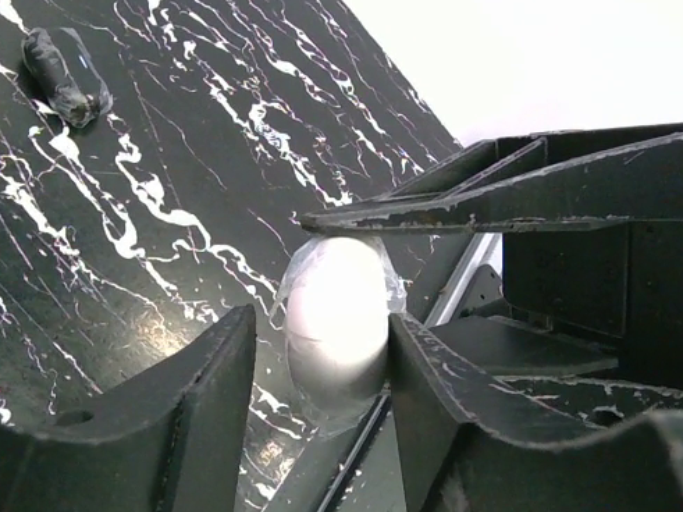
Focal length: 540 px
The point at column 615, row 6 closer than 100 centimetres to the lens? yes
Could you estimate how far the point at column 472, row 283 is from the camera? 55.9 centimetres
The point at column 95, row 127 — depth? 36.4 centimetres
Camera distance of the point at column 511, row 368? 14.5 centimetres
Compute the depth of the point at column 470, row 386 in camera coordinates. 9.4 centimetres
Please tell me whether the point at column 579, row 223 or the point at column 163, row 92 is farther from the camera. the point at column 163, row 92
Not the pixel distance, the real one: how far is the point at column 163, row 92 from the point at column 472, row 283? 34.4 centimetres
